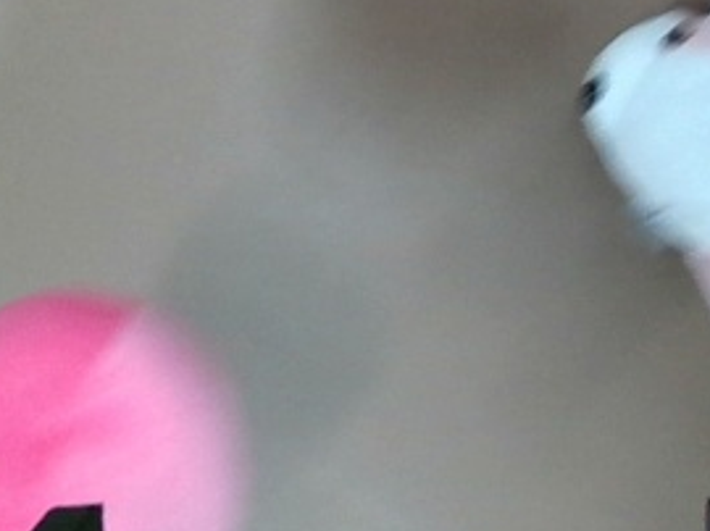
> Camera-to-surface at (403, 303) range? Reply in plain English.
Roughly 710 millimeters.
> Checking: how far is the surface at (700, 22) from my camera right now? Reply in plain English.
About 415 millimeters from the camera.
> Can you tell how much farther the camera is from the surface at (532, 442) than from the surface at (498, 56)? Reply in plain English.
by 159 millimeters
> Is the gap between the camera and the surface at (156, 153) smaller than 300 millimeters?
No
> How far does the camera sit from the surface at (677, 6)? Reply in plain English.
526 millimeters.
> How far back from the lens is the surface at (251, 343)? Reply in plain English.
I'd estimate 781 millimeters.
